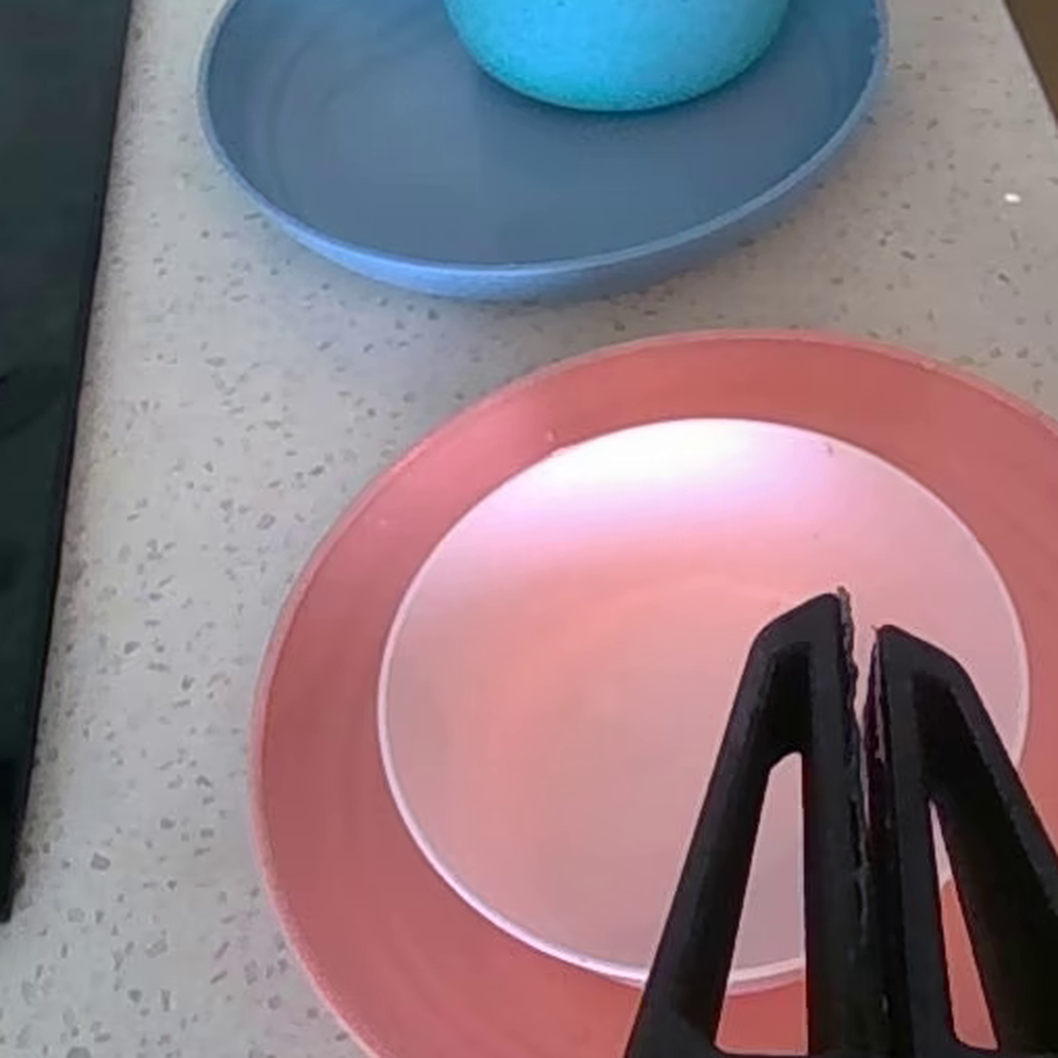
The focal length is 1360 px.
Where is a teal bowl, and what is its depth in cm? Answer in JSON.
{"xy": [613, 28], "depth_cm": 35.1}
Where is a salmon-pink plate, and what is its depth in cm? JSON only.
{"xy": [484, 1017], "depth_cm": 23.9}
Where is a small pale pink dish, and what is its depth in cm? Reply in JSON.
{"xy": [594, 594], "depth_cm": 26.1}
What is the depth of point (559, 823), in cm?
24.5
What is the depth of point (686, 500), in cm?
25.6
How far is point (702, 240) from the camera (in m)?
0.328
